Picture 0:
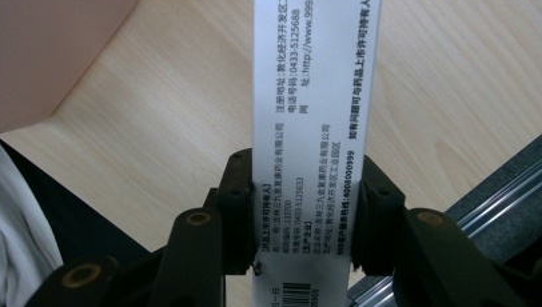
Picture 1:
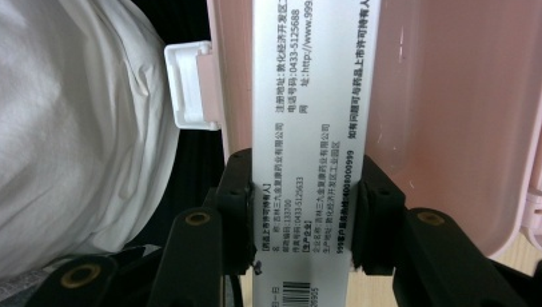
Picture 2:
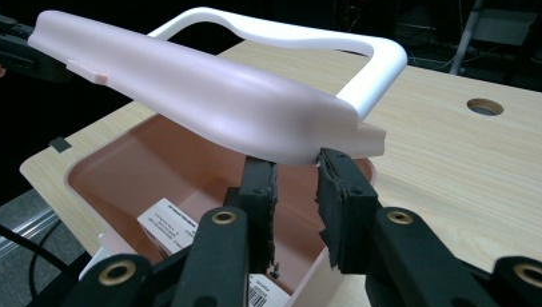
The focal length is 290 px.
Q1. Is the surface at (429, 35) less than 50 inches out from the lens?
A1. No.

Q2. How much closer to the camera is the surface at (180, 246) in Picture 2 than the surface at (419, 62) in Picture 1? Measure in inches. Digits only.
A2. 1.4

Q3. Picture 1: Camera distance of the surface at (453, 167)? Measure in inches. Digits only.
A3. 8.1

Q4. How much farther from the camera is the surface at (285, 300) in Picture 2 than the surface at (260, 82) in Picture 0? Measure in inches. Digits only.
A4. 4.1

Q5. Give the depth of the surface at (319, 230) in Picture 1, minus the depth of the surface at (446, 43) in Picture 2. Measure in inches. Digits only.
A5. -71.6

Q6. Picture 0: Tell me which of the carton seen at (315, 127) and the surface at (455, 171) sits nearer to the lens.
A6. carton seen at (315, 127)

